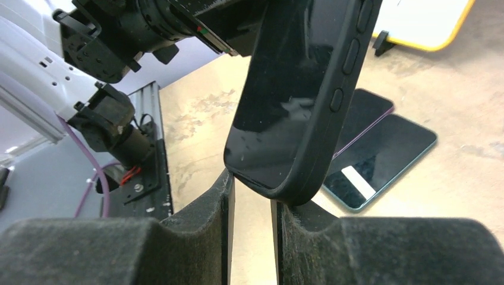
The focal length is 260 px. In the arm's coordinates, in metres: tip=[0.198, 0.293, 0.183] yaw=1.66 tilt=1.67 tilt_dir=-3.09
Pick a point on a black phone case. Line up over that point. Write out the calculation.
Black phone case: pixel (298, 188)
Going straight down, the gripper lands at: (254, 173)
Offset right in the picture ≈ 0.030 m
Offset up in the picture ≈ -0.041 m
Picture right, in the arm's axes = (cos(yaw), sin(yaw)) = (cos(1.66), sin(1.66)) = (-0.089, 0.996)
Picture up, in the arm's axes = (-sin(yaw), cos(yaw)) = (-0.996, -0.089)
Move = offset right * picture right + offset up * picture up = 0.030 * (-0.089, 0.996) + (-0.041) * (-0.996, -0.089) = (0.038, 0.034) m
New position = tip + move = (0.198, 0.293) + (0.038, 0.034) = (0.236, 0.327) m
Length of the move = sqrt(0.038^2 + 0.034^2) = 0.051 m
Already lined up (within 0.02 m)? 0.051 >= 0.02, so no
